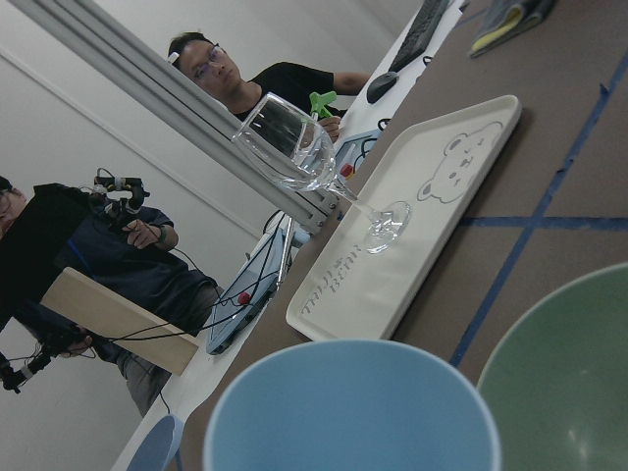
Can you tell how far the spot at pixel <157, 287> is from the camera? Use inches. Round it.
=> Roughly 59 inches.
between the spot at pixel <6, 235> and the spot at pixel <293, 109> which is further from camera
=> the spot at pixel <6, 235>
is the spot at pixel <502, 295> more distant from the lens than the spot at pixel <391, 280>
(yes/no)
=> No.
